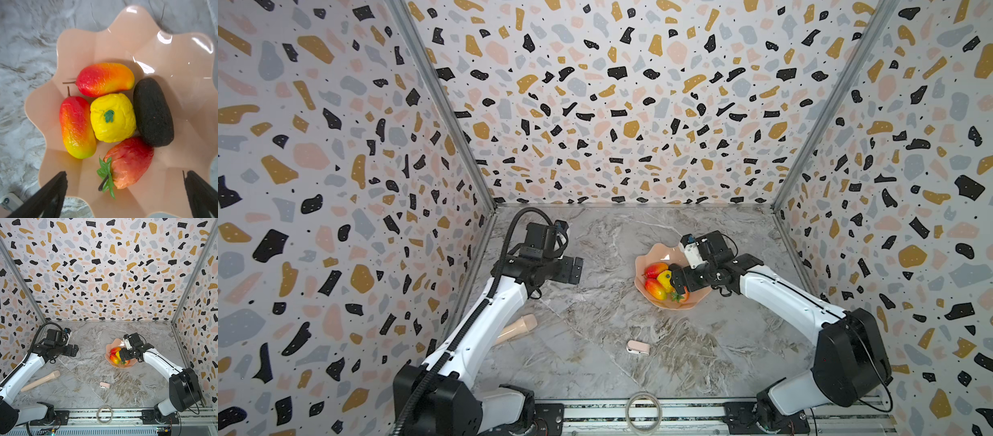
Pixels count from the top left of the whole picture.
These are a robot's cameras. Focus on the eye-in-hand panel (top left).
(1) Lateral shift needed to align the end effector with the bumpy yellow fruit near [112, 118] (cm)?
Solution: 1.8 centimeters left, roughly.
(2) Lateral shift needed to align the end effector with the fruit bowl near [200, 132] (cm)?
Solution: 9.6 centimeters right, roughly.
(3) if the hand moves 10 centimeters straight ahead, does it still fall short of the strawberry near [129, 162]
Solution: no
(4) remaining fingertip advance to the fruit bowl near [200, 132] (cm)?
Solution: Something like 6.9 centimeters.
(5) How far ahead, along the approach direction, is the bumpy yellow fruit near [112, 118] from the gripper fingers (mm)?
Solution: 63 millimeters ahead.
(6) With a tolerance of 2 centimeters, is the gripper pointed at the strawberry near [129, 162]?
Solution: no
